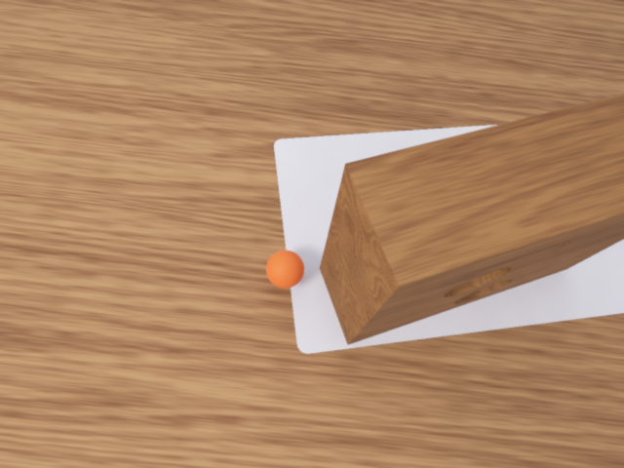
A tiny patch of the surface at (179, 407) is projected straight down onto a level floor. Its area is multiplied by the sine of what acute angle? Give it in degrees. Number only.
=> 90
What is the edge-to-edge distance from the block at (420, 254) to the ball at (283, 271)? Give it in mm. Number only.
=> 15
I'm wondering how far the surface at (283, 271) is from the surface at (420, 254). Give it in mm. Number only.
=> 149
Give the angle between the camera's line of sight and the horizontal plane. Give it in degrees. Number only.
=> 65
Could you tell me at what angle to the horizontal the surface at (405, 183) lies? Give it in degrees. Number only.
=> 0
